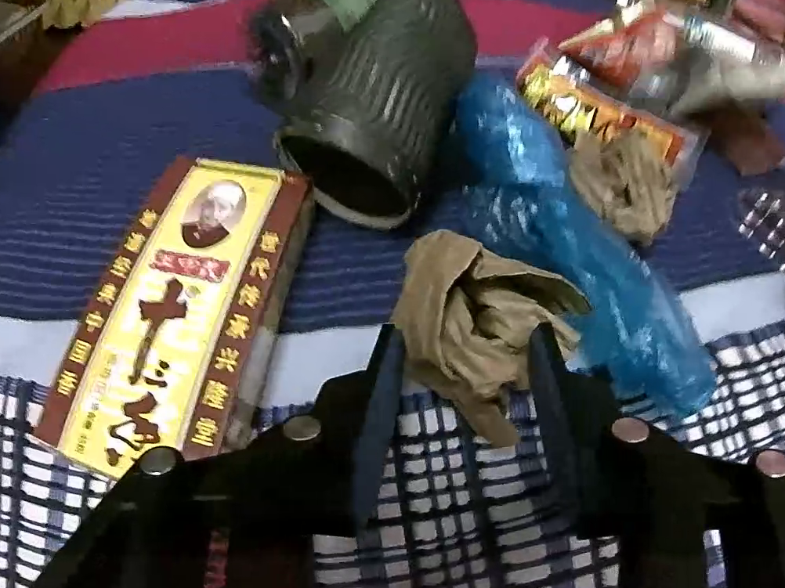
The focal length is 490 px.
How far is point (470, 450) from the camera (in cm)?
13.1
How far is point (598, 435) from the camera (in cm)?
7.8
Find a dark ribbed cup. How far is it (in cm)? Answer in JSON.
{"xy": [367, 123], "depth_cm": 14.1}
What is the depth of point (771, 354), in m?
0.169
